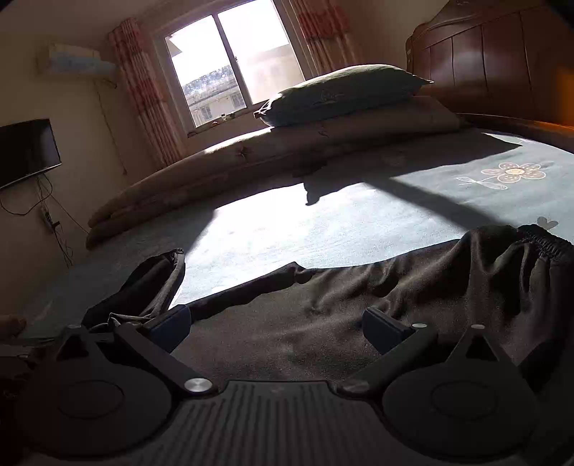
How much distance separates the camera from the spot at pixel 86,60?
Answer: 1521 mm
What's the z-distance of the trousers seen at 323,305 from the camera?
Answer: 276 mm
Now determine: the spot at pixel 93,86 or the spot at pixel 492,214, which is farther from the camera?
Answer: The spot at pixel 93,86
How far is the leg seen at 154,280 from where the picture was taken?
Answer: 450 mm
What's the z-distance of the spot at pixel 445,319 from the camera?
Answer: 193 mm
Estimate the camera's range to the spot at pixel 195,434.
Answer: 40 mm
